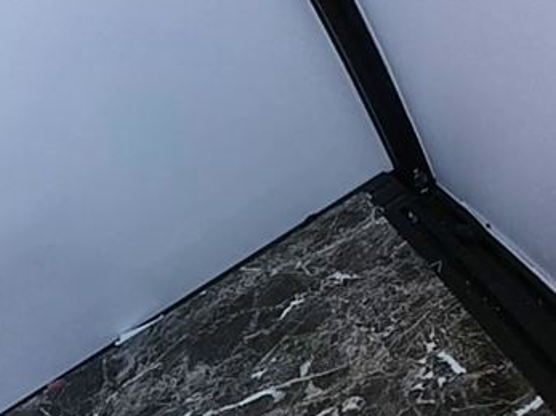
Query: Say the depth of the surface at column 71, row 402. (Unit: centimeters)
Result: 51.1 cm
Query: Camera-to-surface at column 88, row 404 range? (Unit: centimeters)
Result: 49.6 cm
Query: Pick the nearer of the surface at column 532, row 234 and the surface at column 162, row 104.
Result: The surface at column 532, row 234
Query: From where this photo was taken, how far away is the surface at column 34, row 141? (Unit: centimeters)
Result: 46.6 cm
